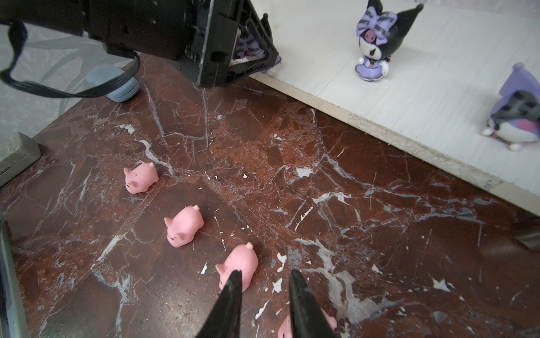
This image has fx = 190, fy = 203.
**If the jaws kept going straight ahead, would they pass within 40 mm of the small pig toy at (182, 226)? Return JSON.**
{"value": false}

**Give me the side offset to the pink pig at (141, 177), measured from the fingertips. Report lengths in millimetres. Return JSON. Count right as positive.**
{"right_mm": -168}

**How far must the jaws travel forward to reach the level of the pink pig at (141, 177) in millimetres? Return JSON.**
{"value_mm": 175}

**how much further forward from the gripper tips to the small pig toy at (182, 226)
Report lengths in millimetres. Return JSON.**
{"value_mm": 107}

